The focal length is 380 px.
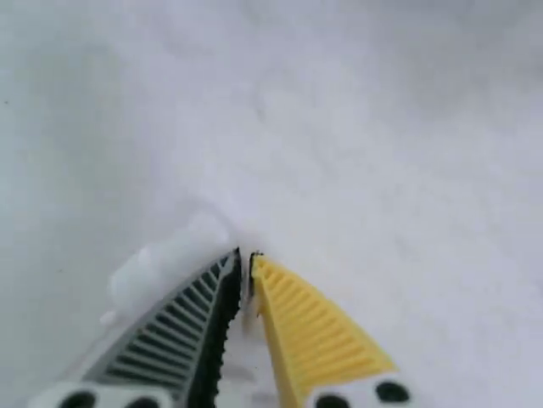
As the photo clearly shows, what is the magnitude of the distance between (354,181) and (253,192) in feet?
0.105

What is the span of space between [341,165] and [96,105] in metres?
0.083

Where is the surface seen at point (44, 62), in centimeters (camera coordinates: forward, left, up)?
(12.9, 7.3, 4.6)

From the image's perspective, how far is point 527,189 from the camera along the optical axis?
109 millimetres

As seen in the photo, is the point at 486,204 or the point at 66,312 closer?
the point at 486,204

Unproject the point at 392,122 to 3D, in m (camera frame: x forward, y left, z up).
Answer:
(0.110, -0.037, 0.022)

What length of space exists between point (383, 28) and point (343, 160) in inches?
1.46

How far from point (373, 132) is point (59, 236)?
0.118 metres

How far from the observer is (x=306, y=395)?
0.261 ft

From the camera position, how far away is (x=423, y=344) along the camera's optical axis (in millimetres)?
128

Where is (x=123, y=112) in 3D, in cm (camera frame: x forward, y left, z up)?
(12.8, 4.6, 2.9)

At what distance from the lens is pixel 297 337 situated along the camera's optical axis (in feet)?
0.312

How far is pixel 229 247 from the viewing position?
131mm

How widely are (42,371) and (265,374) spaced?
9.7 cm

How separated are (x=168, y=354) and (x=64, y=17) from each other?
4.29 inches

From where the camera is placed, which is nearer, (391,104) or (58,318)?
(391,104)

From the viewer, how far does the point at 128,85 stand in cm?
12.5

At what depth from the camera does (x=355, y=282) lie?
0.126 m

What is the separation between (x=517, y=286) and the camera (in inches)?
4.61

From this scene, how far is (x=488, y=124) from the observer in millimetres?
106

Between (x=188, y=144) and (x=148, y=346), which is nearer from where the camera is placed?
(x=148, y=346)
